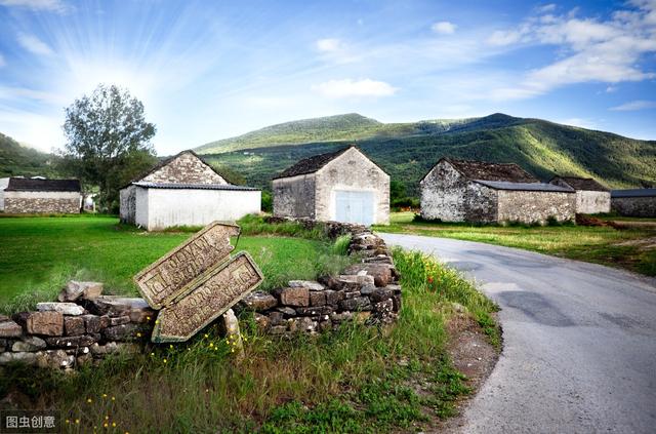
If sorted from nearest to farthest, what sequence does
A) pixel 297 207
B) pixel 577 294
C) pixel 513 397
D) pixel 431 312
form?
pixel 513 397
pixel 431 312
pixel 577 294
pixel 297 207

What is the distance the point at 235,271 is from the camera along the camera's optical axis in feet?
17.7

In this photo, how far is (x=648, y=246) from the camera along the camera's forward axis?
1711 centimetres

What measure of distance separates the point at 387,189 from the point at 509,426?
30481 mm

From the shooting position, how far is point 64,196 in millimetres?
60281

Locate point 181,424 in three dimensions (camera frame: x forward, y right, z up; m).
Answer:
(3.99, -1.40, -1.98)

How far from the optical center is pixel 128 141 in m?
53.2

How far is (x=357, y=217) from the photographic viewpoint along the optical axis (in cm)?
3269

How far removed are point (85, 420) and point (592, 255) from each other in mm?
17424

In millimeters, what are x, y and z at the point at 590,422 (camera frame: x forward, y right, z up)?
(4203, 2651, -2067)

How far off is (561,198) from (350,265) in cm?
3593

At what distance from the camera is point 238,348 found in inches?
204

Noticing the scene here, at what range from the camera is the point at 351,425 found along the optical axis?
414cm

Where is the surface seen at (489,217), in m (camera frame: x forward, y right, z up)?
(34.25, 13.27, 0.00)

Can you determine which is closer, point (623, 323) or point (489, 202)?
point (623, 323)

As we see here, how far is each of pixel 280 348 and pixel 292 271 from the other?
168 cm

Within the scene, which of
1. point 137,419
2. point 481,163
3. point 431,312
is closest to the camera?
point 137,419

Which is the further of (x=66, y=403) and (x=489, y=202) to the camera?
(x=489, y=202)

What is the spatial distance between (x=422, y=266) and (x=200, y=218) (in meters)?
18.8

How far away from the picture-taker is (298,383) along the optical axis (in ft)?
16.0

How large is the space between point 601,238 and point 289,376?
23.1 m

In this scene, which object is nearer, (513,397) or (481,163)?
(513,397)

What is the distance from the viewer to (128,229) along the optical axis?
25.2 m
